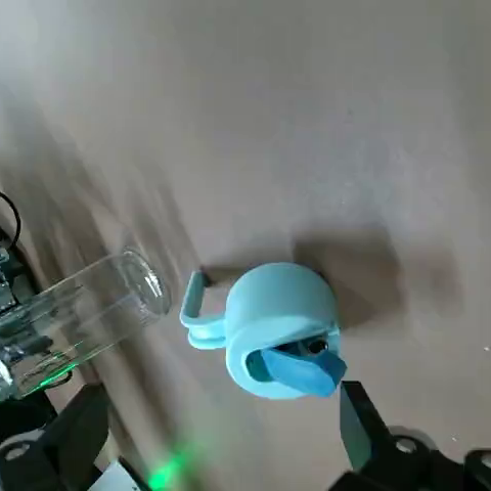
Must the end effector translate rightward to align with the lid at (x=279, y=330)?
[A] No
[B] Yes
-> [B] Yes
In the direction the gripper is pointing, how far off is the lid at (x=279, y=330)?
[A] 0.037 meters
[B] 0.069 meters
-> [A] 0.037 meters
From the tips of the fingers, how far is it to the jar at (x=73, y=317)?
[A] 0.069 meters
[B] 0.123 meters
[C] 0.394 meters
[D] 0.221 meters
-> [D] 0.221 meters
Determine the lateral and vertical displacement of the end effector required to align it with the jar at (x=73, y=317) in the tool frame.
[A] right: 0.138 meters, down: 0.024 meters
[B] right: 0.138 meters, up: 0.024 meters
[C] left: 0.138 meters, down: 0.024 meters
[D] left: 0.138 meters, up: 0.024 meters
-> [C] left: 0.138 meters, down: 0.024 meters
